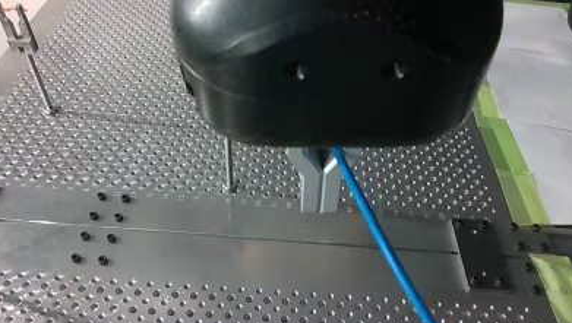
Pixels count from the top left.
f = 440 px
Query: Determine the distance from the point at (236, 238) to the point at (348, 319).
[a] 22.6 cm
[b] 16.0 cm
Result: b
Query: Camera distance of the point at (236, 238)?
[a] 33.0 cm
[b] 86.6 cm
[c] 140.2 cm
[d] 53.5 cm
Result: d
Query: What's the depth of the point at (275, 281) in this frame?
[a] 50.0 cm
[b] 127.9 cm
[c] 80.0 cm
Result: a
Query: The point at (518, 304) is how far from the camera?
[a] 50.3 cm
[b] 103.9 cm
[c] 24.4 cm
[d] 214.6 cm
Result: a
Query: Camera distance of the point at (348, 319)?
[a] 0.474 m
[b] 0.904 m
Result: a
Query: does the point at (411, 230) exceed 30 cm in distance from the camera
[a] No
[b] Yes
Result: b
